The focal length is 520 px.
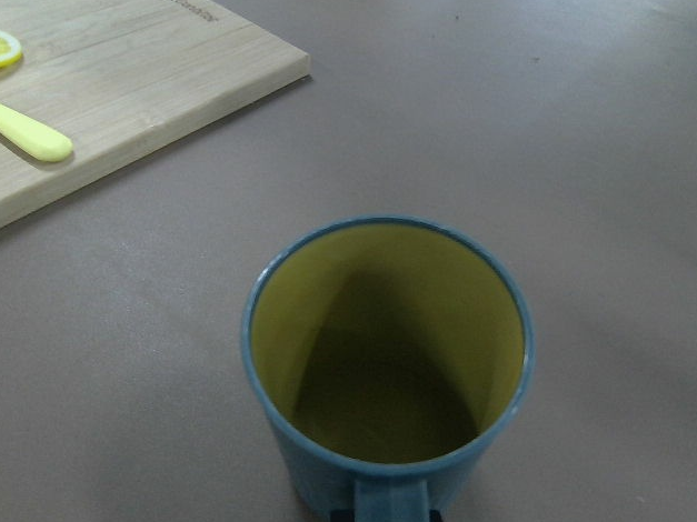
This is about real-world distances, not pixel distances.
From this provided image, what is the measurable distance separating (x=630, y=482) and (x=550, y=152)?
241 millimetres

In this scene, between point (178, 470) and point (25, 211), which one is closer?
point (178, 470)

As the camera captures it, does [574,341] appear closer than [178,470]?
No

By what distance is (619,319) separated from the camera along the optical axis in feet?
0.95

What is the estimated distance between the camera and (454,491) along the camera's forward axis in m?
0.18

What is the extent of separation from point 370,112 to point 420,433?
0.25 meters

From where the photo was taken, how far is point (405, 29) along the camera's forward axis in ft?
1.61

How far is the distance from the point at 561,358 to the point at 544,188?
0.14 metres

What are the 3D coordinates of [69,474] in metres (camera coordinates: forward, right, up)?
(0.202, -0.110, -0.084)

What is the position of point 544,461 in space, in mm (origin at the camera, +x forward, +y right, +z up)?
(229, 87, -89)

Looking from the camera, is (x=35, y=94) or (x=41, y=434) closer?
(x=41, y=434)

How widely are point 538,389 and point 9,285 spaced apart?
266mm

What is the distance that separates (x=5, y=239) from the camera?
0.27 metres

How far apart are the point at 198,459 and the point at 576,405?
0.578ft

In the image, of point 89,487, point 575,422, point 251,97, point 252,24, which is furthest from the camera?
point 252,24

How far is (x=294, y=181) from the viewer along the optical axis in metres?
0.33

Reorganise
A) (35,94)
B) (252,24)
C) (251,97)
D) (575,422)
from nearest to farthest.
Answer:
(575,422), (35,94), (251,97), (252,24)

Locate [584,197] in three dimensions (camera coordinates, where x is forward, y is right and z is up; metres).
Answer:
(0.356, 0.162, 0.044)

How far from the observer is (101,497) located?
19.9cm

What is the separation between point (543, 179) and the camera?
364 millimetres

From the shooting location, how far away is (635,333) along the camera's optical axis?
28.3 cm

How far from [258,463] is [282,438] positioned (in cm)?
8.6

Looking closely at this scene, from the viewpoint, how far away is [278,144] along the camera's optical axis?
1.157ft
